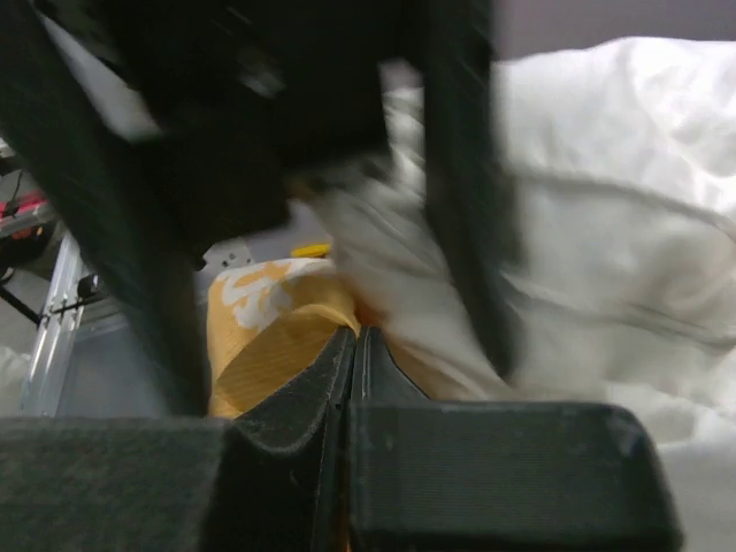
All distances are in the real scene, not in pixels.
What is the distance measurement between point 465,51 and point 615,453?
11.4 cm

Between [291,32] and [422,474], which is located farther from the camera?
[291,32]

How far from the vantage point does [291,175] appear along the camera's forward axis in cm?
17.6

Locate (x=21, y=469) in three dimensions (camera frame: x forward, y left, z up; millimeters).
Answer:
(32, 22, -12)

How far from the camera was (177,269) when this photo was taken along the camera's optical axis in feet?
0.52

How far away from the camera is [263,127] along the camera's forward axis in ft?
0.52

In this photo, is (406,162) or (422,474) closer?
(422,474)

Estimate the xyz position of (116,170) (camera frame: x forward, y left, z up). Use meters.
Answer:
(0.130, 0.065, 0.027)

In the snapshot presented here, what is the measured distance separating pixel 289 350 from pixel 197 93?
3.23 inches

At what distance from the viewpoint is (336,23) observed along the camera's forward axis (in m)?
0.14

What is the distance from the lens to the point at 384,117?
0.17m

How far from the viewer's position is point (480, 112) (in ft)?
0.41

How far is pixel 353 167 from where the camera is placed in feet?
0.59

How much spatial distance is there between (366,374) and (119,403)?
853 mm

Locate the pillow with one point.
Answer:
(689, 229)

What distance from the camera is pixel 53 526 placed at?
0.03 meters

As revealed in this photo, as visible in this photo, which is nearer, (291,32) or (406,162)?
(291,32)

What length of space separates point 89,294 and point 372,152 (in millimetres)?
1004
